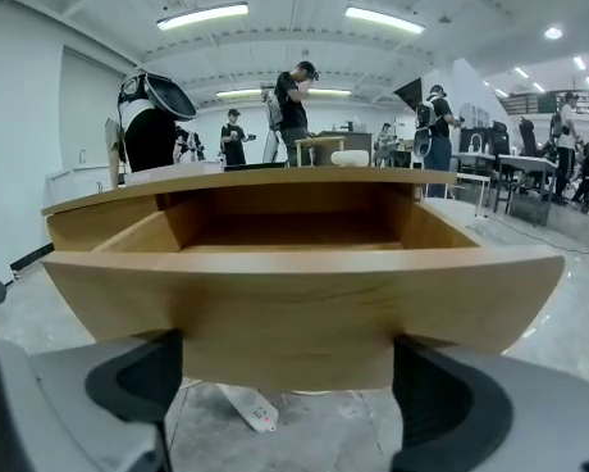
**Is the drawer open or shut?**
The drawer is open.

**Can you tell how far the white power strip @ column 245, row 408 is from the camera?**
29.5 cm.

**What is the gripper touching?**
The gripper appears to be touching the light wooden front of a piece of furniture.

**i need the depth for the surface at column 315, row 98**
506.8 cm.

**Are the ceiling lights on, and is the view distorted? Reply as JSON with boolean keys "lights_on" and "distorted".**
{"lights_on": true, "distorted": true}

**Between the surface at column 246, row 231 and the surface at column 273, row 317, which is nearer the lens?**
The surface at column 273, row 317.

